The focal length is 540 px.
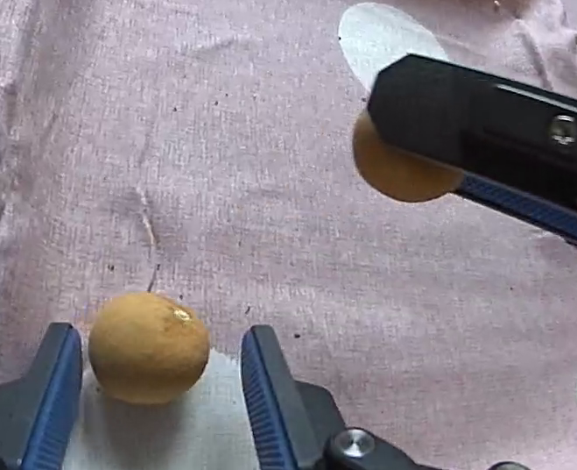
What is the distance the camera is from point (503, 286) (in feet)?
0.648

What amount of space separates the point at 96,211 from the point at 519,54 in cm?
23.2

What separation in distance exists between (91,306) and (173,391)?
0.032 meters

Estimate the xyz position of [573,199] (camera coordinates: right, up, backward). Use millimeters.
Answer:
(44, 5, -75)

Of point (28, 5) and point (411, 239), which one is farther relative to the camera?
point (411, 239)

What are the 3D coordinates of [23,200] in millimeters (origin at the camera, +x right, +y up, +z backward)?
(-62, 8, -114)

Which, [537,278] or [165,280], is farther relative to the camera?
[537,278]

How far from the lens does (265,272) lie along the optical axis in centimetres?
15.3

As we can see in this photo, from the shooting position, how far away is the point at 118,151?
146 millimetres

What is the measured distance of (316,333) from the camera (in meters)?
0.152

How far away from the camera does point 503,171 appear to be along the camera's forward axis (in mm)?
83

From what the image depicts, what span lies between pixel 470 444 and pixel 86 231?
137 millimetres

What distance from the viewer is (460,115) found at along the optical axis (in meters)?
0.084

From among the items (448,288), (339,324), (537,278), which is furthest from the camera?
(537,278)

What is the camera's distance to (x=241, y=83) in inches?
7.00

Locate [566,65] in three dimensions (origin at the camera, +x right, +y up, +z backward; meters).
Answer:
(0.153, 0.085, -0.250)

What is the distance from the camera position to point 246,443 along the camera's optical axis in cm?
13.0

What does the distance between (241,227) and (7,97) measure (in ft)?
0.247

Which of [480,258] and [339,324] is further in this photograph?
[480,258]

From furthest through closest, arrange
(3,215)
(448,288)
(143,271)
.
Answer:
(448,288) > (143,271) > (3,215)

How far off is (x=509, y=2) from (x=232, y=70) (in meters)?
0.192

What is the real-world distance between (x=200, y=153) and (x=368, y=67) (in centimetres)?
9.2

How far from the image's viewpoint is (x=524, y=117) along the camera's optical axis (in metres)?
0.076
